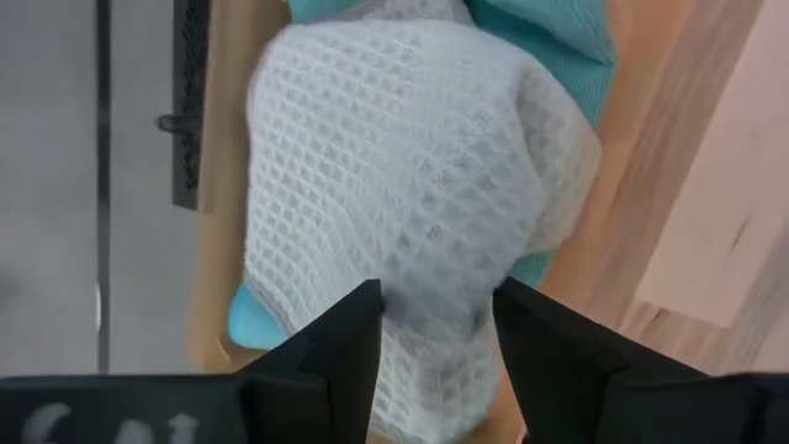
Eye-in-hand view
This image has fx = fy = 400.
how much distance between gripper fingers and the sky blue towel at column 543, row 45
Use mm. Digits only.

118

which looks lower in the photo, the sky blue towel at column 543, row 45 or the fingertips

the fingertips

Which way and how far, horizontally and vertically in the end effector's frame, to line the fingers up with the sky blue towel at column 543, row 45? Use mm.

49 to the right / 70 up

